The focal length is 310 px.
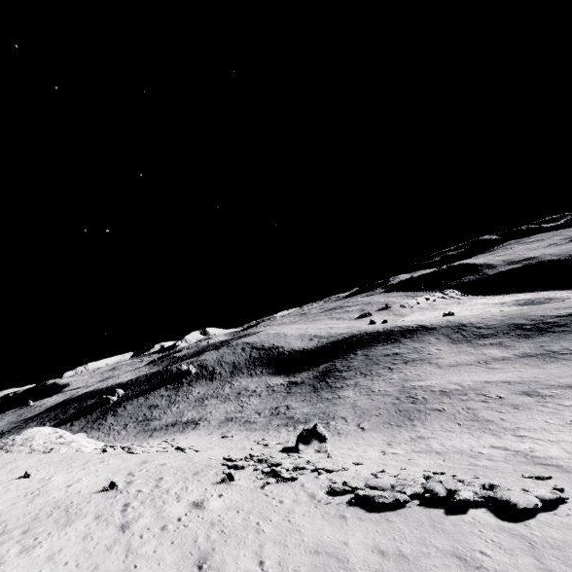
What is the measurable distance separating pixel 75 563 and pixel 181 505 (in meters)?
4.81

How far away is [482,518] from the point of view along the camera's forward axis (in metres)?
11.9

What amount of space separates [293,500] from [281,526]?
2572 millimetres

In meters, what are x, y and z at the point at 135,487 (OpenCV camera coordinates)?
(-8.78, 11.94, 18.29)

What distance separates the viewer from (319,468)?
19506 mm

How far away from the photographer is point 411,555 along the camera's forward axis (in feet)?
33.4

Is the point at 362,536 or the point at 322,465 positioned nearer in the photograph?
the point at 362,536

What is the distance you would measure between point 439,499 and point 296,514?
21.0 ft

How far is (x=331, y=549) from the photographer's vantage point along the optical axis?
10979 mm

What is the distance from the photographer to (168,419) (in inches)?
2766

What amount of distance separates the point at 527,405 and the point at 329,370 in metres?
44.4

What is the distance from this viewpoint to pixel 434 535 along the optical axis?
11.0 m

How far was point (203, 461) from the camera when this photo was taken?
23921 mm

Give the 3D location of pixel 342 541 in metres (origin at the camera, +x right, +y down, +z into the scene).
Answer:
(2.12, 9.50, 11.34)

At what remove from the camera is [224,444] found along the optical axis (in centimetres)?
3661

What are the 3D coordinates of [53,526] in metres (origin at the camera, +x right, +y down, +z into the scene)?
(-10.54, 11.00, 14.20)

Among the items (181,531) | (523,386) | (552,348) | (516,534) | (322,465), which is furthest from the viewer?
(552,348)

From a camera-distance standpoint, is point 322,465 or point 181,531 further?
point 322,465

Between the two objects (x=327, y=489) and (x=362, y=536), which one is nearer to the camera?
(x=362, y=536)

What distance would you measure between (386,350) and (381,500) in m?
56.9

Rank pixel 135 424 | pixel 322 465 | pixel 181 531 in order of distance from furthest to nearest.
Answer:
pixel 135 424 → pixel 322 465 → pixel 181 531

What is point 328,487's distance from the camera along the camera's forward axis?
16.4 metres

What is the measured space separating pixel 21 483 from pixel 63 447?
10.7m
